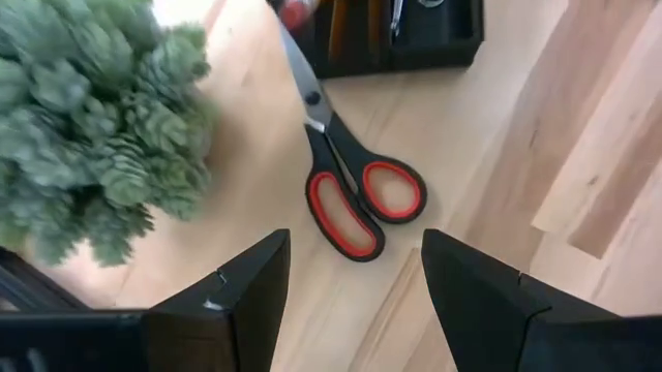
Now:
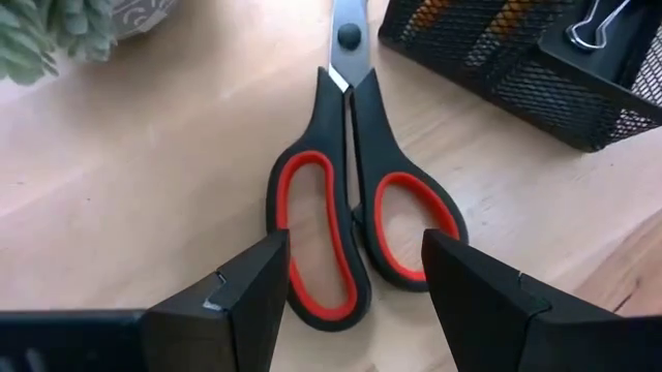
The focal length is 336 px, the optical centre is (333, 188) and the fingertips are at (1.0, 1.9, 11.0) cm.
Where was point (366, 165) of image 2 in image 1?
[352, 164]
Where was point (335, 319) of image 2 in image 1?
[368, 254]
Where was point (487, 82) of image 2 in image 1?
[390, 65]
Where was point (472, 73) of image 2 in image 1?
[379, 66]
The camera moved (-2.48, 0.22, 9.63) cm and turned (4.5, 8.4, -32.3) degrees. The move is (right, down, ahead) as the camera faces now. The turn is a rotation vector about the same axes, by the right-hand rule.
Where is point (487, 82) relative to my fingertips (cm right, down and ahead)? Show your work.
In image 1: (390, 65)
Lens distortion: small
Without the rotation = (390, 65) rotated by (-4.5, -8.4, 32.3) degrees = (389, 129)
Disparity in x = 389 - 487 = -98 px
Pixels from centre = 389 - 333 = 56 px
Depth = (focal length · move right - pixels from centre · move ahead) / disparity = (336 · (-2.48) - 56 · 9.63) / (-98) = (-833.28 - 539.28) / (-98) = -1372.56 / (-98) = 14.0 cm
Right of the camera = (x - centre x) · depth / focal length = (487 - 333) · 14.0 / 336 = 6.4 cm
Down from the camera = (y - centre y) · depth / focal length = (82 - 188) · 14.0 / 336 = -4.4 cm
From the fingertips = (right, down, depth) - fingertips = (6.4, -4.4, 14.0) - (1.0, 1.9, 11.0) = (5.4, -6.3, 3.0) cm
Would the fingertips close on that exact spot? no
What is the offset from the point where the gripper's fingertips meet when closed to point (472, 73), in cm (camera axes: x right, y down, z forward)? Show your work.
In image 1: (379, 66)
Lens distortion: small
Without the rotation = (379, 66) rotated by (-4.5, -8.4, 32.3) degrees = (380, 124)
Disparity in x = 380 - 472 = -92 px
Pixels from centre = 380 - 333 = 47 px
Depth = (focal length · move right - pixels from centre · move ahead) / disparity = (336 · (-2.48) - 47 · 9.63) / (-92) = (-833.28 - 452.61) / (-92) = -1285.89 / (-92) = 14.0 cm
Right of the camera = (x - centre x) · depth / focal length = (472 - 333) · 14.0 / 336 = 5.8 cm
Down from the camera = (y - centre y) · depth / focal length = (73 - 188) · 14.0 / 336 = -4.8 cm
From the fingertips = (right, down, depth) - fingertips = (5.8, -4.8, 14.0) - (1.0, 1.9, 11.0) = (4.8, -6.7, 3.0) cm
Would the fingertips close on that exact spot? no
